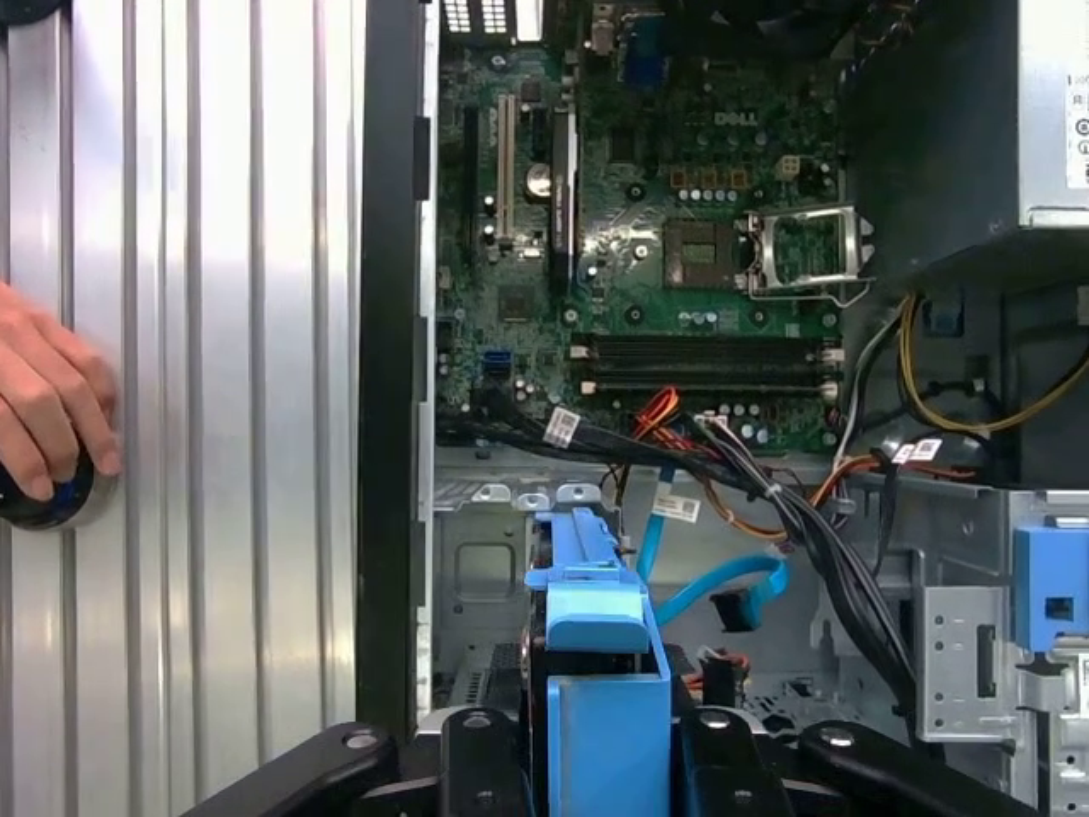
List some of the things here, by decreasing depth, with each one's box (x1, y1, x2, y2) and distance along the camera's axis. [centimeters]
green computer motherboard: [437, 17, 841, 451]; 40.7 cm
black cable bundle: [439, 390, 915, 740]; 30.4 cm

